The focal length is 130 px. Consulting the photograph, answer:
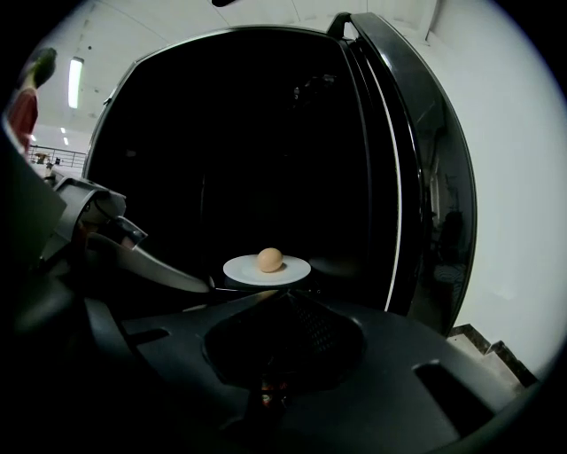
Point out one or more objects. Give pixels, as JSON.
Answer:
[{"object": "open fridge door", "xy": [416, 176]}]

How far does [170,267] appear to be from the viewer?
7.3 centimetres

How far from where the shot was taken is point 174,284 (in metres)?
0.071

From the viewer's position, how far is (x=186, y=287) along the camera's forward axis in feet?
0.253

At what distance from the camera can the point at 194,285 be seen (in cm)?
8.2

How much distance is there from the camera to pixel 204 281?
0.092 metres
